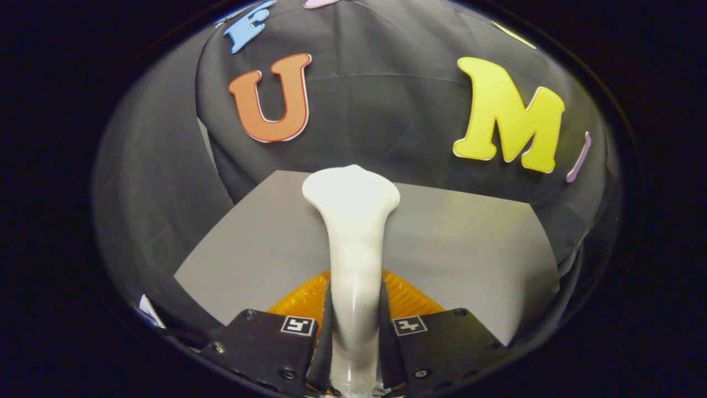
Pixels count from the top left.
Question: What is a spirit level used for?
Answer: It is used to check whether a surface is perfectly horizontal or vertical.

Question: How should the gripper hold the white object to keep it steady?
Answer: Firmly, by its narrow shaft.

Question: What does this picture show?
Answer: A wide-angle view from a gripper holding a smooth white object with a flared end, with a grey flat surface and colourful letters on dark cloth beyond it.

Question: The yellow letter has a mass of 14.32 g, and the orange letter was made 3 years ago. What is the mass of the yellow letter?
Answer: The yellow letter has a mass of 14.32 g.

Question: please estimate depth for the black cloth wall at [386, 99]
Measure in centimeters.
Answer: Around 30.5 cm

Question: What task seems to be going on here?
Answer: A gripper seems to be holding or moving a smooth white object over a grey surface.

